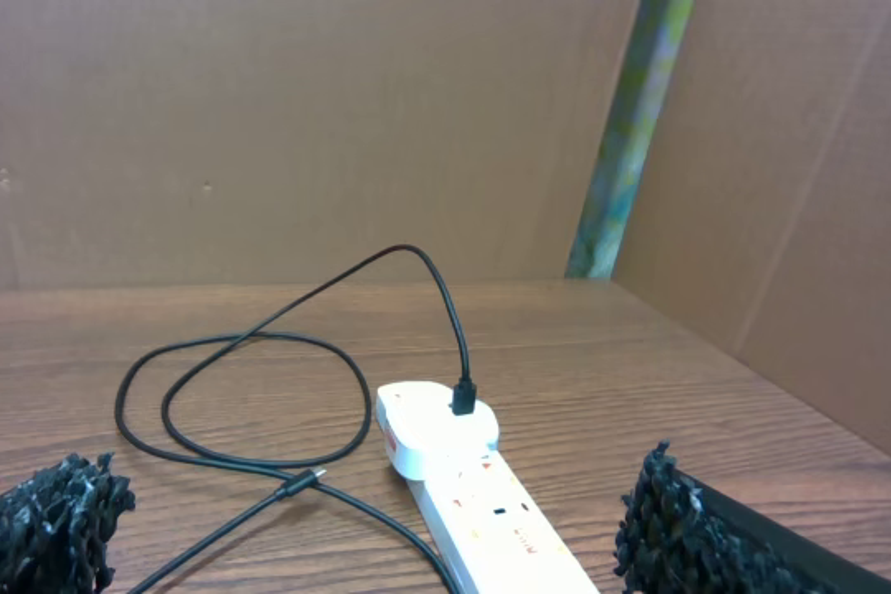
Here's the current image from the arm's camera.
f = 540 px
Q: The white adapter seen at (505,553): left or right of the hand?
A: From the hand's current position, the white adapter seen at (505,553) is to the right.
Q: vertical distance from gripper axis to the white adapter seen at (505,553) (tool frame) (cm)? Round it.
A: The gripper-frame vertical offset from the gripper line to the white adapter seen at (505,553) comes out to 17 centimeters down.
Q: Would moving the gripper 7 centimeters in its pointing direction leave it still before the white adapter seen at (505,553)? Reply YES or NO.
A: YES
